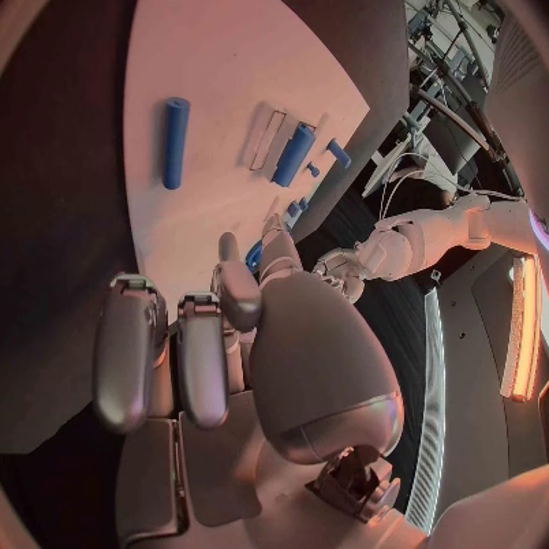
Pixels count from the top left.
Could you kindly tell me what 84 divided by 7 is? 84 divided by 7 is 12.
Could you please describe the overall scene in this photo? A robot hand with smooth, rounded fingers is in the foreground, reaching toward a pale surface that holds several blue objects. Another robotic arm is visible on the right, along with a glowing orange light strip and some cables and equipment in the background.
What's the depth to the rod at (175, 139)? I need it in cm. Roughly 9.1 centimeters.
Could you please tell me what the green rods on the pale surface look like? They're actually blue, not green.
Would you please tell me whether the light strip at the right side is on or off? The light strip is on and glowing orange.
